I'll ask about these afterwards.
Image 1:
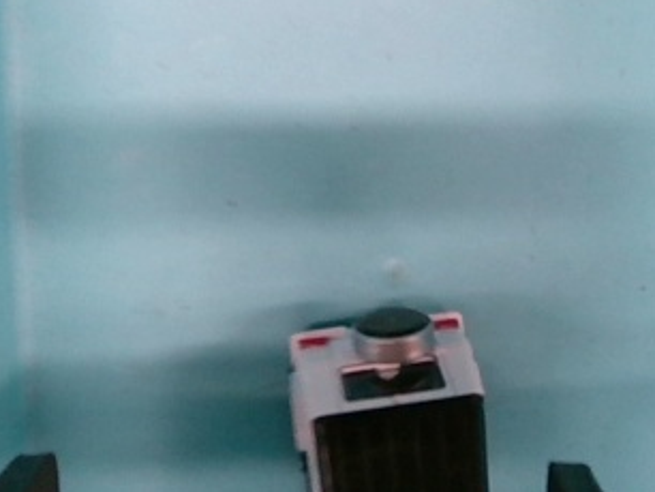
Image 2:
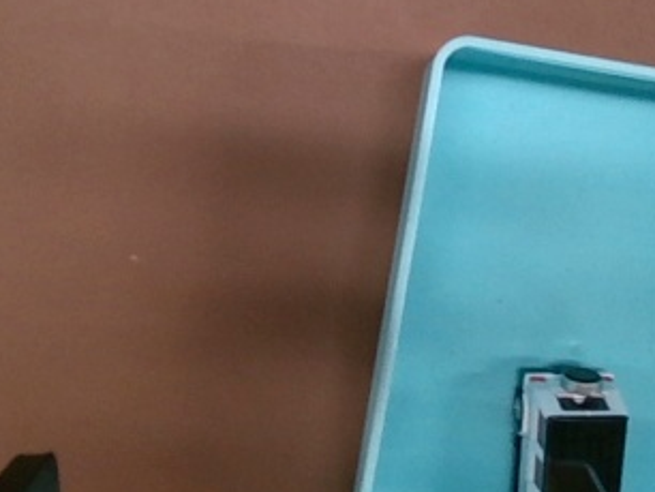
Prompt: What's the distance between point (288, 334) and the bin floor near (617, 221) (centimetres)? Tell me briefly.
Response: I get 19.4 cm.

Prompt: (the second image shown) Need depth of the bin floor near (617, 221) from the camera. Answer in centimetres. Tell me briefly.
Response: 45.3 cm or so.

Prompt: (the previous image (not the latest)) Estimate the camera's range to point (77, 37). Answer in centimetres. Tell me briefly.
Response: That's 22.7 cm.

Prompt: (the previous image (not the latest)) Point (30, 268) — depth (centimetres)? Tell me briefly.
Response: 24.4 cm or so.

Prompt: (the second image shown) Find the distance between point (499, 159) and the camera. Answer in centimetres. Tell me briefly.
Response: Estimated at 44.4 cm.

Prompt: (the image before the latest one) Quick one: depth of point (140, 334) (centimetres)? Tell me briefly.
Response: Maybe 25.3 cm.

